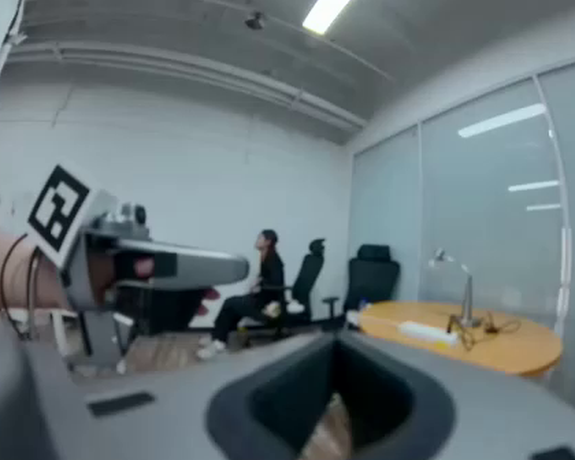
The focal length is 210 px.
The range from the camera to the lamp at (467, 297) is 0.7 m.
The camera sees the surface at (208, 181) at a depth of 2.3 m.
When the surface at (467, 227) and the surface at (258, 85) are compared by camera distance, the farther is the surface at (258, 85).
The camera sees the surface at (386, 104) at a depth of 2.1 m.
